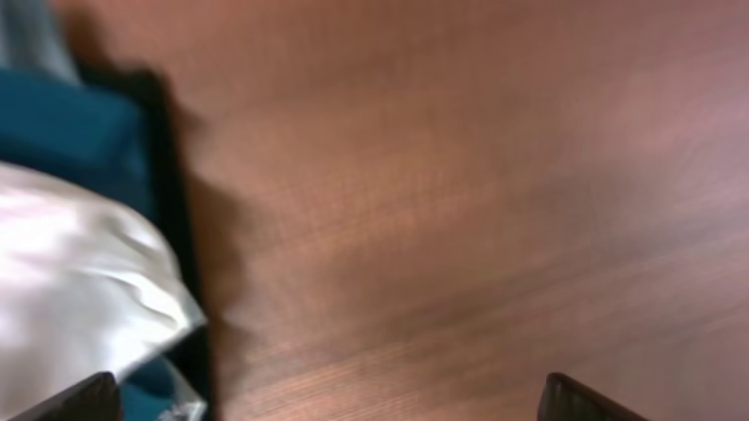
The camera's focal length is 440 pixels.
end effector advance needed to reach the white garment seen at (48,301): 0.056 m.
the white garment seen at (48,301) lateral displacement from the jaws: Left 0.099 m.
